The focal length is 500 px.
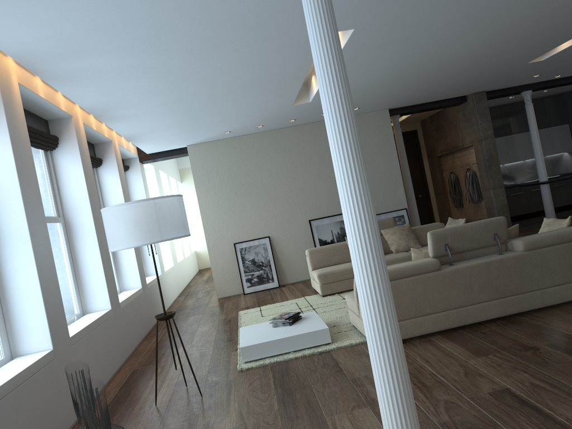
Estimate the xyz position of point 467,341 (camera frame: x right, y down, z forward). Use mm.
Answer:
(1569, 1092, 4276)

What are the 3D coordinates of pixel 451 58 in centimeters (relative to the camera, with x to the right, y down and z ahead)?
(225, -212, 676)

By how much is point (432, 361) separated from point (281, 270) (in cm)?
577

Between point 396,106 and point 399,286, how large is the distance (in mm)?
6112

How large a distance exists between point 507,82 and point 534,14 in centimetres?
436

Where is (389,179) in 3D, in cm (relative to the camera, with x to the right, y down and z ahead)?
(205, -70, 981)

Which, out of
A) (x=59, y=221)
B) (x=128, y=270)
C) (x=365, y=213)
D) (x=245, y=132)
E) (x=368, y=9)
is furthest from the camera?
(x=245, y=132)

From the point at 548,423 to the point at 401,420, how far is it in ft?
2.78

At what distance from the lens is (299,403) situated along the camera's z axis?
12.0 feet

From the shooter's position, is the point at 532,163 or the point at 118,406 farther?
the point at 532,163

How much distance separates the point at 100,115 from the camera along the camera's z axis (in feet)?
19.8

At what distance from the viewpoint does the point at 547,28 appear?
20.2 ft

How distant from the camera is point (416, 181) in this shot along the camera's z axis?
13.0 m

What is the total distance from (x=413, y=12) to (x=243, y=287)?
6.09 metres

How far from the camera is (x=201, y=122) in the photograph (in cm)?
764

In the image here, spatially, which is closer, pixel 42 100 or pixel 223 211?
pixel 42 100

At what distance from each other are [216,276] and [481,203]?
19.3 feet

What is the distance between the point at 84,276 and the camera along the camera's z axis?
5852 mm

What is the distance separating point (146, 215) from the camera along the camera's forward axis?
3.98 meters

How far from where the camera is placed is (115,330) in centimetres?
587

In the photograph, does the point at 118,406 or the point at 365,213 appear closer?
the point at 365,213

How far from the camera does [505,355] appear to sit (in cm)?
377

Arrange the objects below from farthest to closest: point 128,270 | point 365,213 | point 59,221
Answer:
1. point 128,270
2. point 59,221
3. point 365,213
